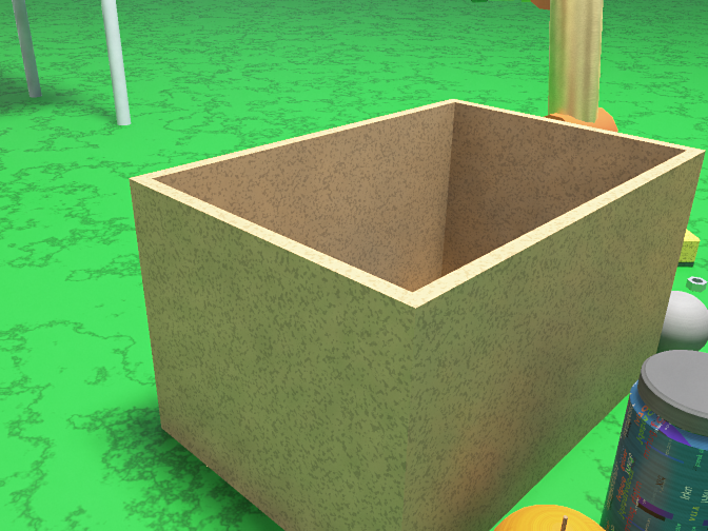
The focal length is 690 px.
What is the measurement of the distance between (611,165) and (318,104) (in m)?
1.122

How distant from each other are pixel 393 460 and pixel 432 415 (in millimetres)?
33

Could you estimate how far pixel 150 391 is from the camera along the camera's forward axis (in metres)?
0.630

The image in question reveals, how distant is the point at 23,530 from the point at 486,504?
320 millimetres

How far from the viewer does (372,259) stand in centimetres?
70.5

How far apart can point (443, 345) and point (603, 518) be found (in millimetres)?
193

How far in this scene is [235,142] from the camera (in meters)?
1.358

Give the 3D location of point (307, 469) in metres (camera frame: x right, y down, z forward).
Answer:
(-0.030, 0.130, 0.441)

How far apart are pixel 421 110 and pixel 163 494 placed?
0.422 m

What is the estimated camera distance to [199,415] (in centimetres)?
52.6

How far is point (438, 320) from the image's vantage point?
34.7 cm

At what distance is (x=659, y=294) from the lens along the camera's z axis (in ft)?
1.998

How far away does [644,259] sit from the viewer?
0.550 metres

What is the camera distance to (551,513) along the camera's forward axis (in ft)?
1.329

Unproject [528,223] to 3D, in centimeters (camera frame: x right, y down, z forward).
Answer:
(17.7, -4.2, 70.6)

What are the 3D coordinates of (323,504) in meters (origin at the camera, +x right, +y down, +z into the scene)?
(-0.019, 0.151, 0.440)

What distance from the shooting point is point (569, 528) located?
15.47 inches

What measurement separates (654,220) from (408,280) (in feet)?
0.951
